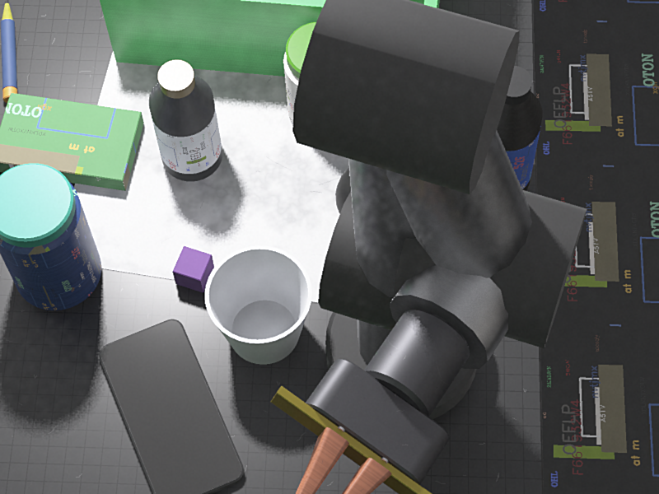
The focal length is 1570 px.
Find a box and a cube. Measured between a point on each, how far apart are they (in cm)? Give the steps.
Box: at (71, 139), depth ≈ 143.4 cm
Cube: at (193, 268), depth ≈ 136.8 cm
Difference across the image ≈ 16.6 cm
Depth difference = 143.4 - 136.8 = 6.6 cm
Total distance = √(difference across the image² + depth difference²) = √(16.6² + 6.6²) = 17.9 cm
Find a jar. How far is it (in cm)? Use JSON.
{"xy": [46, 238], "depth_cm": 126.4}
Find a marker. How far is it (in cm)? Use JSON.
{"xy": [8, 53], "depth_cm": 148.6}
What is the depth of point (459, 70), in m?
0.876
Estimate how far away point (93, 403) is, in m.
1.345
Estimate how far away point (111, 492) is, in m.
1.310
